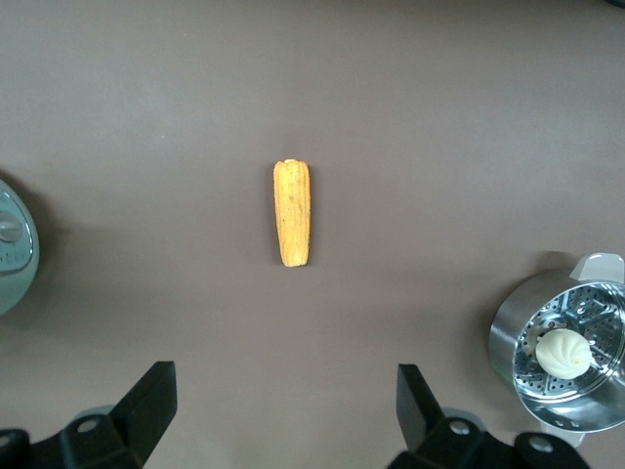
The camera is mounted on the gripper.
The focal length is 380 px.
Tell me how wide the corn is. Give it in centimeters. A rough figure will do.
=> 5
How long is the corn from one end to the other, in centimeters? A rough figure will do.
=> 15
distance camera the corn
Give it in centimeters. A rough figure will do.
=> 53
